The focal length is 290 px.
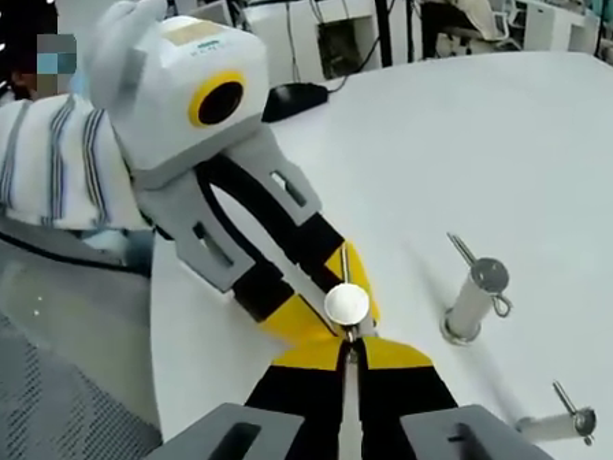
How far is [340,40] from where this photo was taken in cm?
192.8

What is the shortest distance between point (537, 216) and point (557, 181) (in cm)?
6.6

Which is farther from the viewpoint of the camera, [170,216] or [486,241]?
[486,241]

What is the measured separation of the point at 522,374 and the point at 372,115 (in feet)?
1.053

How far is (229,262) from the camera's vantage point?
134 millimetres

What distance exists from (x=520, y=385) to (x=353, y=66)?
7.990ft

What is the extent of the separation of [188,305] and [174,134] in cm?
15.3

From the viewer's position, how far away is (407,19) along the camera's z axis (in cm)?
138.7

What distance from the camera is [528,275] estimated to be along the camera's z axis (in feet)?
0.524

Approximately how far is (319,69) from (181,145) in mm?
1916

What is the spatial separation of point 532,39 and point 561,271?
3.506 metres

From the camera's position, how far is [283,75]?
1.790 metres

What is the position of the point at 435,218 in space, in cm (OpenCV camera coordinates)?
(10.3, -0.8, 21.4)

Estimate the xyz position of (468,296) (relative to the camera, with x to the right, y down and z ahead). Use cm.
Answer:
(7.5, 3.2, 11.8)

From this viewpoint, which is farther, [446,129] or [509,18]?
[509,18]

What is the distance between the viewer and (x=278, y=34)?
157.1cm

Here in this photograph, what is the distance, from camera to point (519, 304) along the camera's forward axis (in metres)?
0.150

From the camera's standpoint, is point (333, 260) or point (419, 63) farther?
point (419, 63)

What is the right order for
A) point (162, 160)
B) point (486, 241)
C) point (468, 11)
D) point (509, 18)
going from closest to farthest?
point (162, 160), point (486, 241), point (468, 11), point (509, 18)

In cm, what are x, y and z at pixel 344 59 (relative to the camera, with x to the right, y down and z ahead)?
(27.4, -138.5, 205.2)

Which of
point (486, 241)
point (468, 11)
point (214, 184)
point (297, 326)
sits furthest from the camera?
point (468, 11)

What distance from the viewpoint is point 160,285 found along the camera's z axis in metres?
0.233

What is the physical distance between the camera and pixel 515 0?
1.796 meters
